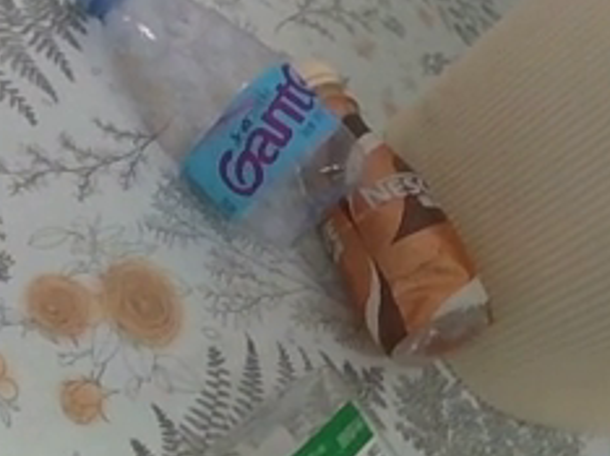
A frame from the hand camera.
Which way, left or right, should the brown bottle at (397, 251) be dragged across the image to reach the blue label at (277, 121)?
left
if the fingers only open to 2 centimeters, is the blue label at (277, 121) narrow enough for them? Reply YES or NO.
NO
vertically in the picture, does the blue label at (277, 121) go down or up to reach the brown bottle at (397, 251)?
down
